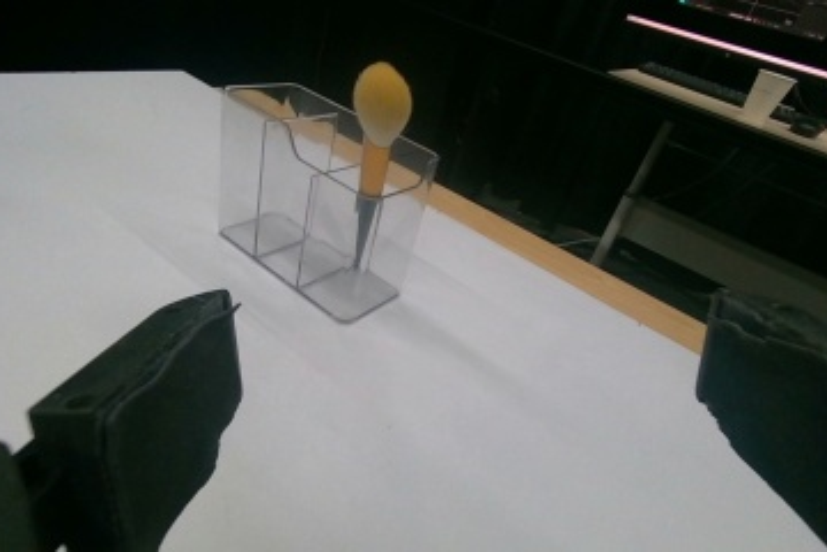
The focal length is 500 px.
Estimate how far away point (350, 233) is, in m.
0.277
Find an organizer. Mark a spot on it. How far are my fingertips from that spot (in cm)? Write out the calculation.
Where the fingertips would meet: at (461, 305), depth ≈ 11.2 cm
Organizer: at (320, 226), depth ≈ 28.7 cm
Ahead = object depth - fingertip depth = 28.7 - 11.2 = 17.5 cm
Right of the fingertips ≈ -6.7 cm
Down from the fingertips ≈ -3.5 cm
Total distance = √(ahead² + right² + down²) = √(17.5² + (-6.7)² + (-3.5)²) = 19.1 cm
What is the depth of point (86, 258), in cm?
29.4
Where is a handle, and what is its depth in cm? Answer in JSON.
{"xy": [375, 169], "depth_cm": 23.9}
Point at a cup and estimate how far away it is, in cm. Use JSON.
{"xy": [766, 95], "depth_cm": 108.2}
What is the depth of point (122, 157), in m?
0.403
